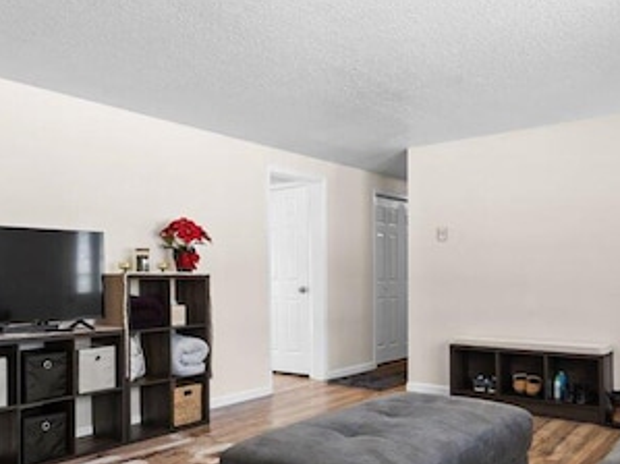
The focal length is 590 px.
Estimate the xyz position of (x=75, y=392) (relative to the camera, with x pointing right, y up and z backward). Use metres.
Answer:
(-1.44, -0.99, -3.43)

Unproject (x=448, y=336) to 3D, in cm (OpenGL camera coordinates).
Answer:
(123, -97, -553)

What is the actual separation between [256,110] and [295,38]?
4.29ft

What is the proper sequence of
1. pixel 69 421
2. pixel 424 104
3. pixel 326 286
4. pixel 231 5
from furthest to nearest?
1. pixel 326 286
2. pixel 424 104
3. pixel 69 421
4. pixel 231 5

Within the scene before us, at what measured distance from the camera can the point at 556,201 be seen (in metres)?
5.11

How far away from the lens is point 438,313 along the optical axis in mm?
5607

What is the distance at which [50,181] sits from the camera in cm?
378

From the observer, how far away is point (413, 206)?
5.82 metres

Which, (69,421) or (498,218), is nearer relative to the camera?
(69,421)

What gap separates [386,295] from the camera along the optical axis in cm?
725

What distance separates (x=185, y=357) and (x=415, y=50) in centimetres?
250

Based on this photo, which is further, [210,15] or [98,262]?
[98,262]

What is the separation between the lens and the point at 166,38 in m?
3.06

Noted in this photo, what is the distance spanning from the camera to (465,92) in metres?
4.16

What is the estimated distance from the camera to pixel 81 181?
397 cm

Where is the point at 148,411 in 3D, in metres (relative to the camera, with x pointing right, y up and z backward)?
(-1.20, -1.32, -4.16)

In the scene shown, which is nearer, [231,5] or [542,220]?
[231,5]

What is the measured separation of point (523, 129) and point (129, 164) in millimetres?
3242

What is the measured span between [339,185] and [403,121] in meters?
1.76

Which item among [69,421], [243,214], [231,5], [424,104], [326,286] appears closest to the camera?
[231,5]

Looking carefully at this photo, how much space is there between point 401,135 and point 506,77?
58.7 inches

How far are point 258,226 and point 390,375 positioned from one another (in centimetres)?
230

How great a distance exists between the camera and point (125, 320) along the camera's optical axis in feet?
12.5
